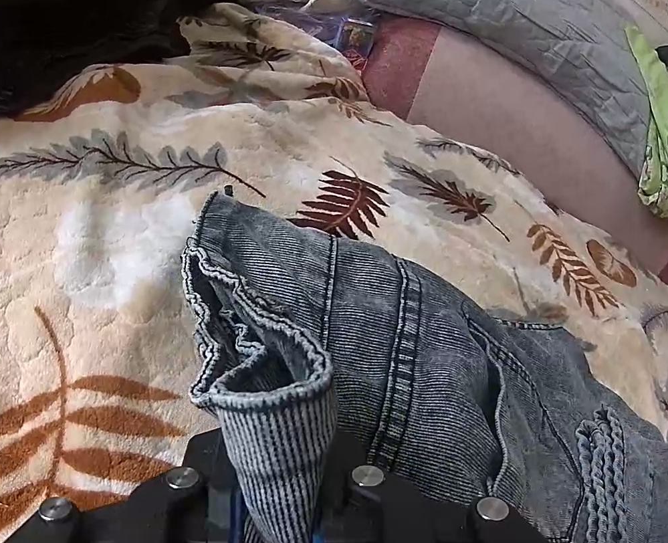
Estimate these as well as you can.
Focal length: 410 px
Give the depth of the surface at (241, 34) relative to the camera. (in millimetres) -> 581
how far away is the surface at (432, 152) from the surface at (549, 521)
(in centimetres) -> 46
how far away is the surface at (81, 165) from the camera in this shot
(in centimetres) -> 23
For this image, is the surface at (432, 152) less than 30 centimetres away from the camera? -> No
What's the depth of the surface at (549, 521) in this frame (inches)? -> 6
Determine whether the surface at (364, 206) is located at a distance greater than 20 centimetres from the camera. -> Yes
